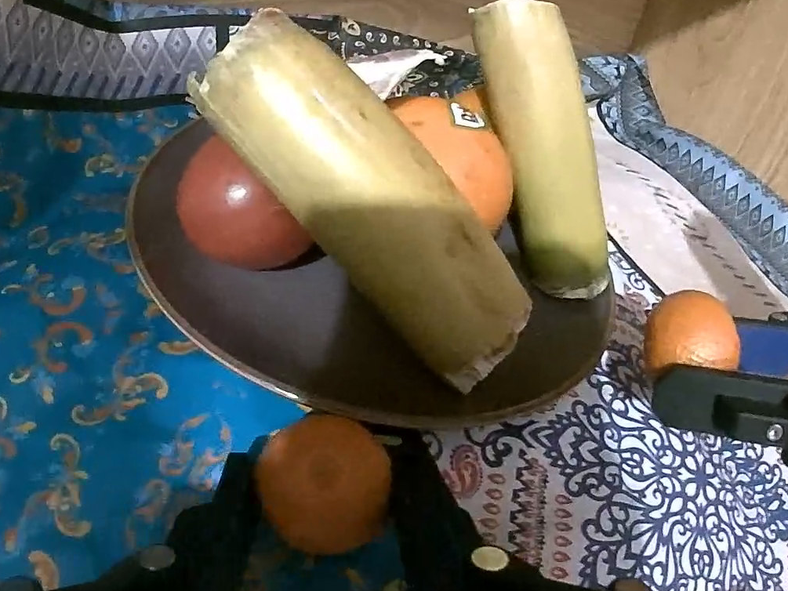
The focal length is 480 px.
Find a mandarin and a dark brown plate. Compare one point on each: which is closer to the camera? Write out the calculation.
Mandarin: at (322, 474), depth ~ 10.5 cm
Dark brown plate: at (300, 332), depth ~ 15.0 cm
Depths: 10.5 < 15.0
Closer: mandarin
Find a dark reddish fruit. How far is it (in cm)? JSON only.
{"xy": [230, 215], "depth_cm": 13.5}
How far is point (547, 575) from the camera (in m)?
0.115
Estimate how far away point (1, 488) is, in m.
0.112
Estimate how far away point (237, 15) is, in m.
0.218
